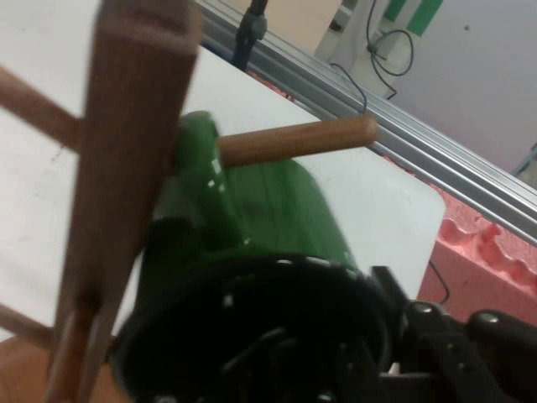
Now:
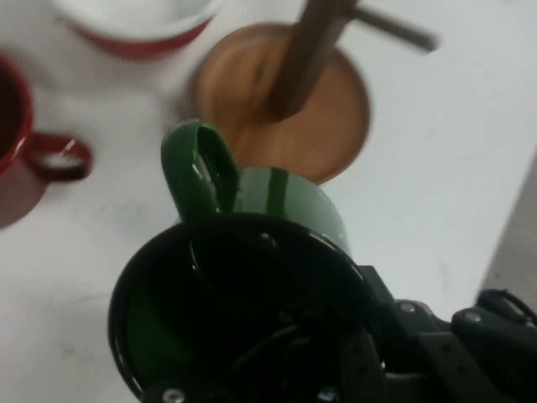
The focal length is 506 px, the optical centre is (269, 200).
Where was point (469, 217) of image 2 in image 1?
out of view
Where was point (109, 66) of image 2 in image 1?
out of view
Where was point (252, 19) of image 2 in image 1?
out of view
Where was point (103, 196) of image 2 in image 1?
out of view
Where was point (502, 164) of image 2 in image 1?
out of view
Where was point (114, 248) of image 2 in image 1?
out of view
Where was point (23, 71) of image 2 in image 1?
out of view
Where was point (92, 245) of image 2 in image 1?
out of view
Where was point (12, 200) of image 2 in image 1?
out of view
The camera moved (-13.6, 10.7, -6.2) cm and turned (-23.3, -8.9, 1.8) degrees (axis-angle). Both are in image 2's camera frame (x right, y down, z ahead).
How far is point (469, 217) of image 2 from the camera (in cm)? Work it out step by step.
Same point in image 1: out of view, so can't triangulate
Depth ≈ 42.3 cm
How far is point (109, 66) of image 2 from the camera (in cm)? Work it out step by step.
Same point in image 1: out of view, so can't triangulate
Depth ≈ 39.8 cm
